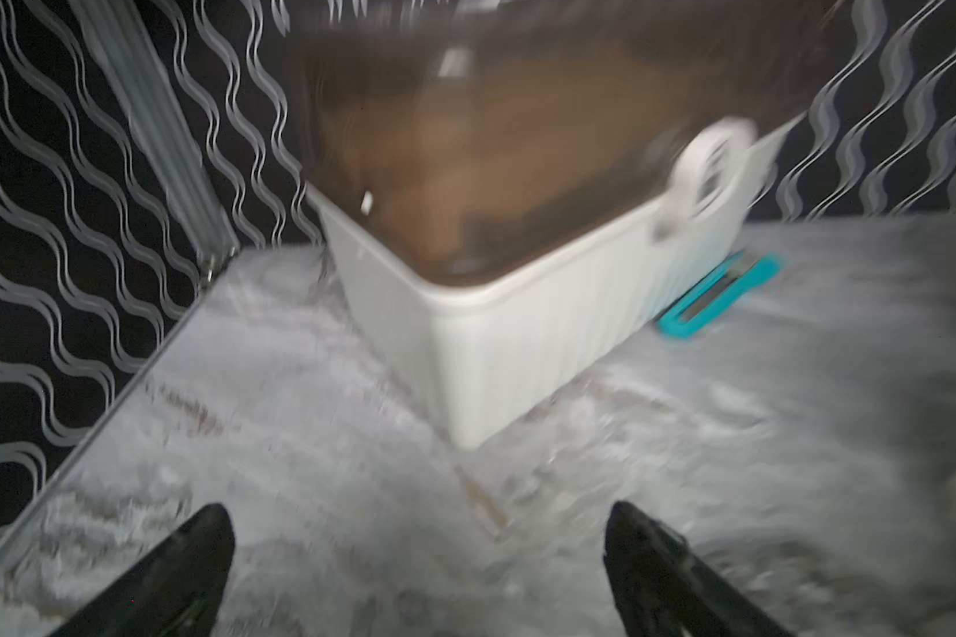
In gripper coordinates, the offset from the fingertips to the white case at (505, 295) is 3.7 centimeters to the right, 1.8 centimeters up and 9.1 centimeters forward.
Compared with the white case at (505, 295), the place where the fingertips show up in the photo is lower.
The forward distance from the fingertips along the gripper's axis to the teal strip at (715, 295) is 23.1 centimeters.
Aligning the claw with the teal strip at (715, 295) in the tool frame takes 24.6 centimeters to the right and 4.7 centimeters down.
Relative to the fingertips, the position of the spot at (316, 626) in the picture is lower.
